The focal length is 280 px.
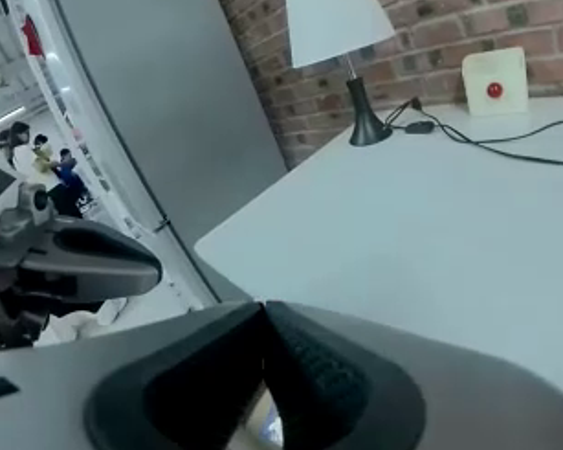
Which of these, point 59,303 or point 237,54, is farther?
point 237,54

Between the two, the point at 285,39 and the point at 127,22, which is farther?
the point at 285,39

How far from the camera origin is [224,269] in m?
0.395

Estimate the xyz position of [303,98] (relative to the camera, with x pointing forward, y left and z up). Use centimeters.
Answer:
(87.3, -7.8, 42.6)

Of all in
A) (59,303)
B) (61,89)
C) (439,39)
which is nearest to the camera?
(59,303)

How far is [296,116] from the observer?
0.953m

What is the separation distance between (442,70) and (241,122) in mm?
637

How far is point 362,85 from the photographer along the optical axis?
0.517m

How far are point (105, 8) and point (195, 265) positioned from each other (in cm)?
81.3

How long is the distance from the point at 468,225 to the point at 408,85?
0.496 meters

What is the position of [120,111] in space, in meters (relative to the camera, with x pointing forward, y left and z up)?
(0.631, 0.434, 0.291)

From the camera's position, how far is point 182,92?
737 millimetres

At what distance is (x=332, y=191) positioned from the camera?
1.501 feet

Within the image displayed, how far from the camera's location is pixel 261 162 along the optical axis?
3.245 ft

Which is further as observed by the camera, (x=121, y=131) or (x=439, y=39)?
(x=121, y=131)

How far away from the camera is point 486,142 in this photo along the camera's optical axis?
0.381 meters

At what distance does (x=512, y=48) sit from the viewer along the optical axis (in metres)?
0.388

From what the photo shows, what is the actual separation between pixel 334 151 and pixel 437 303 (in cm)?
43.7

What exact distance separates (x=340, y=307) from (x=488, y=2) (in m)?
0.626

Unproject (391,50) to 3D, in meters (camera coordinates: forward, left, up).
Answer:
(0.577, -0.281, 0.421)

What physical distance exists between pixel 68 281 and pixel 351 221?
1.056ft

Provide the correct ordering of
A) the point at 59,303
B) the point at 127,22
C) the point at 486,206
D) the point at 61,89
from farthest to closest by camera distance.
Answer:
the point at 61,89 → the point at 127,22 → the point at 486,206 → the point at 59,303

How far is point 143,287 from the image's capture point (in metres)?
0.202
